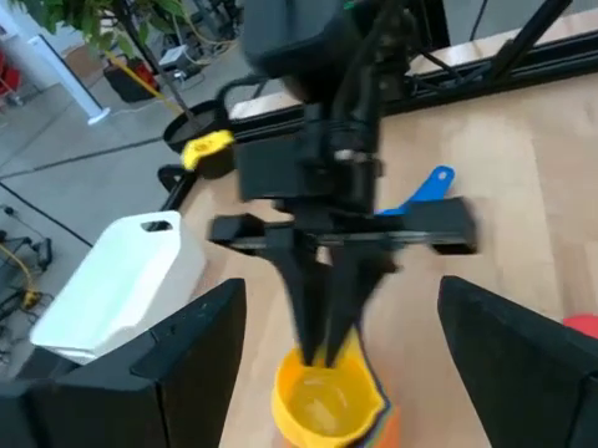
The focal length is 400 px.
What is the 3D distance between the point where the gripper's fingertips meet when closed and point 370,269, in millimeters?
142

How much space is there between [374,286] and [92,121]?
5173 millimetres

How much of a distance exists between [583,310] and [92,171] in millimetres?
3851

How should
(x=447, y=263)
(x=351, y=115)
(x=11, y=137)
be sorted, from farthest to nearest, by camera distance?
(x=11, y=137), (x=447, y=263), (x=351, y=115)

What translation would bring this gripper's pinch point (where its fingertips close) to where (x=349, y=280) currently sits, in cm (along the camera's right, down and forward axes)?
(1.7, 1.3, 12.7)

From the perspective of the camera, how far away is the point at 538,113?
1.628ft

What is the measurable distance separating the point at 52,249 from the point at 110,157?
1113 millimetres

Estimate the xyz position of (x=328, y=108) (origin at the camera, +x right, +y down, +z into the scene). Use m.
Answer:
(0.018, -0.069, 0.241)

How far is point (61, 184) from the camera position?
3.628 m

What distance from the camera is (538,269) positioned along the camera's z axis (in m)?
0.356

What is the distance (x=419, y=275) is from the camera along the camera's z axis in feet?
1.323

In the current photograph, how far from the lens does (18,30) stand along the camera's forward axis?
4882 mm

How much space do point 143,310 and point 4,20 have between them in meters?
6.132

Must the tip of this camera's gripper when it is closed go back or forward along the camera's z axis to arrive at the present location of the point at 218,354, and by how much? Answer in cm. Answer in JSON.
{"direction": "back", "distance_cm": 2.7}

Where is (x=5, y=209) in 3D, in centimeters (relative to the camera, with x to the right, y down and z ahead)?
(-236.9, -11.5, 327.5)

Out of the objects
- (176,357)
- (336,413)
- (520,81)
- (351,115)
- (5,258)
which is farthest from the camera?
(5,258)

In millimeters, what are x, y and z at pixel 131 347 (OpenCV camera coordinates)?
(-28, 20, 67)

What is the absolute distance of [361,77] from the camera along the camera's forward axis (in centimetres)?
24.1

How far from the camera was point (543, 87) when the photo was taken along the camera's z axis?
526 millimetres

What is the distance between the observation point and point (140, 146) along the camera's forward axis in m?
3.503

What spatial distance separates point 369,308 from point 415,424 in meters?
0.120

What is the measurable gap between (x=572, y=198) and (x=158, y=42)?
17.007 ft

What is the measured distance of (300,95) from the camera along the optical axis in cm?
23.8

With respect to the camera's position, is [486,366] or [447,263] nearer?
[486,366]

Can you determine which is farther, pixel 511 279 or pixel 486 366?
pixel 511 279

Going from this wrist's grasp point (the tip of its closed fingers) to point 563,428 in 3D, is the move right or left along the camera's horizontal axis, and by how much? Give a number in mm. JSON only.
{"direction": "right", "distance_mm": 28}

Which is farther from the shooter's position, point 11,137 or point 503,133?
point 11,137
